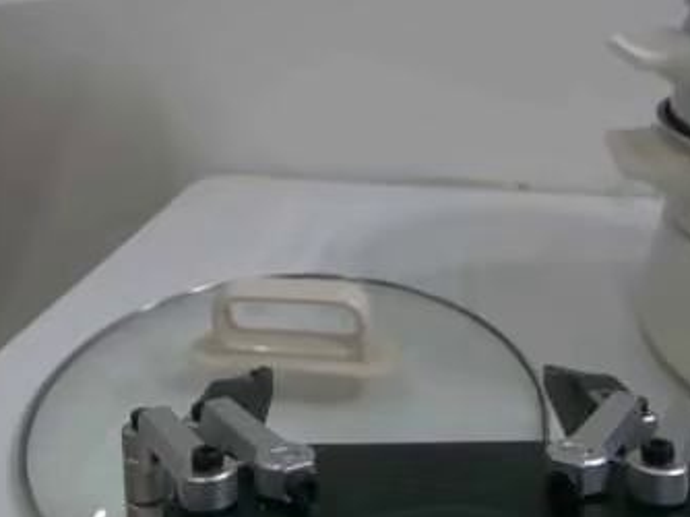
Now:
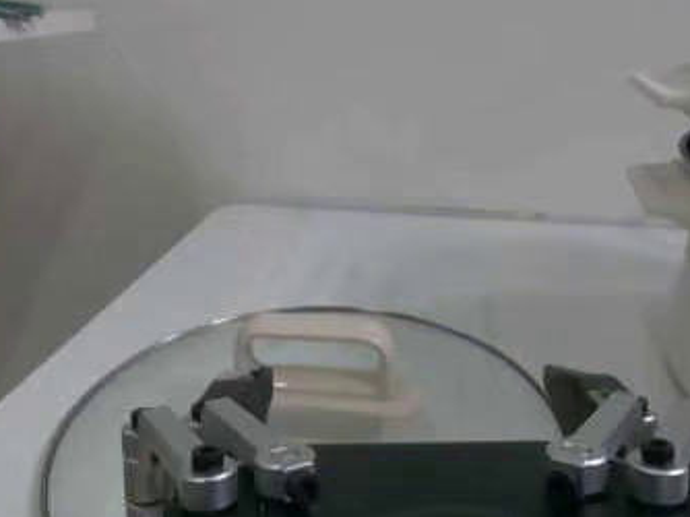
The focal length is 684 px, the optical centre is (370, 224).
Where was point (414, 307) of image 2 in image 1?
[395, 274]
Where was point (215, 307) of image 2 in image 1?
[195, 275]
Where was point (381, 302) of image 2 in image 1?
[360, 270]
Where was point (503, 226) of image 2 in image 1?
[485, 196]
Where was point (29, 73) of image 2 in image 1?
[6, 42]
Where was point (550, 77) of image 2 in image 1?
[532, 46]
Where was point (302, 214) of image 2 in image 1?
[285, 184]
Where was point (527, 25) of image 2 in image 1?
out of view
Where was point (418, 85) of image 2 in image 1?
[400, 54]
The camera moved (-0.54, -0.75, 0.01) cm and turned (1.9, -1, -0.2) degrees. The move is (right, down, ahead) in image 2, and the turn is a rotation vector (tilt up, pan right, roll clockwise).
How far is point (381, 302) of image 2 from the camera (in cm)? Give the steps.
In image 1: (360, 270)
Lens distortion: small
With the camera's turn undone = (360, 270) rotated by (-1.9, 1, 0.2) degrees = (372, 293)
Parallax in x = 372 − 381 = -9 px, too small to triangulate
Estimated depth ≈ 56.0 cm
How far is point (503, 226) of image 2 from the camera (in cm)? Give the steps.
In image 1: (485, 196)
Lens distortion: small
With the camera's turn undone = (485, 196) rotated by (-1.9, 1, 0.2) degrees = (497, 219)
Parallax in y = 219 − 226 = -7 px, too small to triangulate
Estimated depth ≈ 73.0 cm
